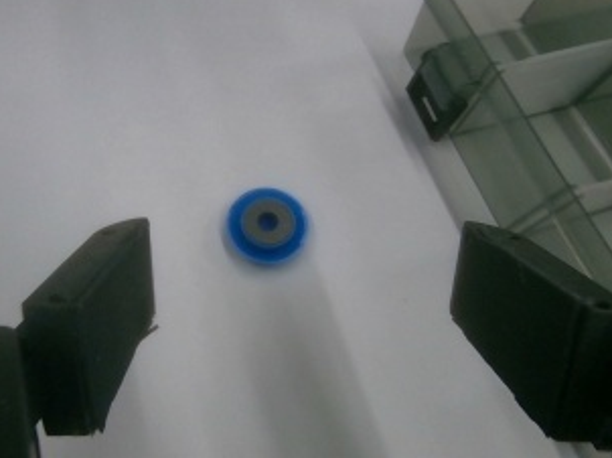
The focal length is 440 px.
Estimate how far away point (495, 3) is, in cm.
18.6
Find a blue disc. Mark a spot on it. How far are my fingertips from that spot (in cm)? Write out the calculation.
Where the fingertips would meet: pixel (297, 248), depth: about 11.2 cm
Blue disc: pixel (268, 223), depth: about 16.0 cm
Forward = object depth - fingertip depth = 16.0 - 11.2 = 4.8 cm
Right of the fingertips: about -0.6 cm
Down from the fingertips: about -0.5 cm
Straight-line distance = sqrt(forward^2 + right^2 + down^2) = sqrt(4.8^2 + (-0.6)^2 + (-0.5)^2) = 4.9 cm
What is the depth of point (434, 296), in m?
0.157
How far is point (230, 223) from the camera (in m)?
0.157
